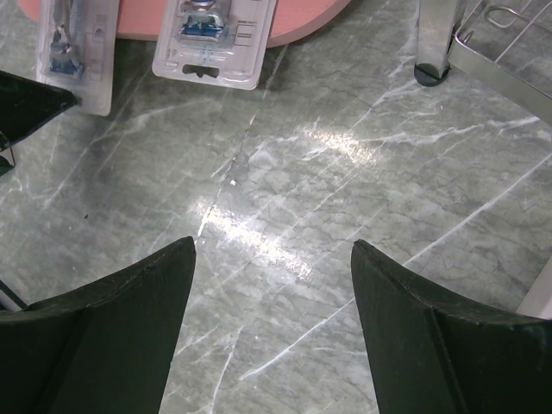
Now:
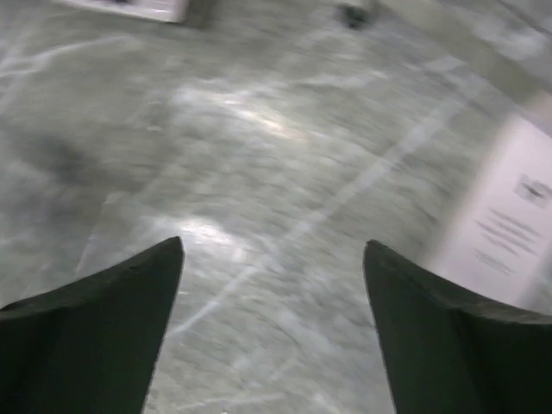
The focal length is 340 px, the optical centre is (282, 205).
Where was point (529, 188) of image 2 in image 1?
out of view
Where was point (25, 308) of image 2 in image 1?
on the gripper
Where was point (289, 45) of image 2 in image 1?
[362, 104]
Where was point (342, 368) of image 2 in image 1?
out of view
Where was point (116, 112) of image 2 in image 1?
[200, 167]
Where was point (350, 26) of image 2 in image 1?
[428, 84]
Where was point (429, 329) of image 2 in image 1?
on the gripper
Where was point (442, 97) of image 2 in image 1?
[530, 155]
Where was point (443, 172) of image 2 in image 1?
[532, 234]
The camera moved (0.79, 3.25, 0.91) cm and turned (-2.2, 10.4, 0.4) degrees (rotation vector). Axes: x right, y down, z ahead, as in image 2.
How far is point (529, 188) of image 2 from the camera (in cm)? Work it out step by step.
Same point in image 1: out of view, so can't triangulate
Estimated depth ~ 20.0 cm
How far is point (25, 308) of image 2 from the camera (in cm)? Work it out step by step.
Same point in image 1: it moves with the camera, so can't triangulate
Estimated depth ~ 7.3 cm
